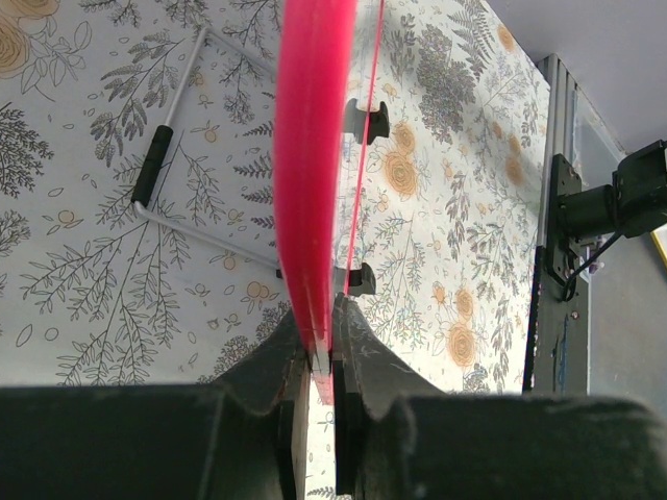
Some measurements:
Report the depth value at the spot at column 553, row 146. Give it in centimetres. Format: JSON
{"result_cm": 66}

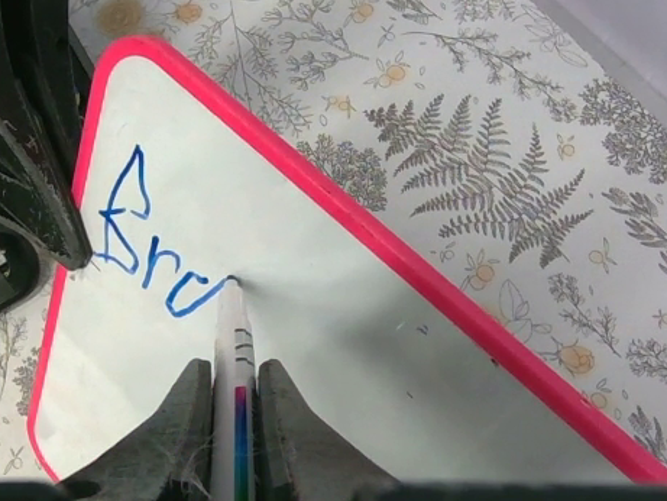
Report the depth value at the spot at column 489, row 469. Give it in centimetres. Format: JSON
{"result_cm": 17}

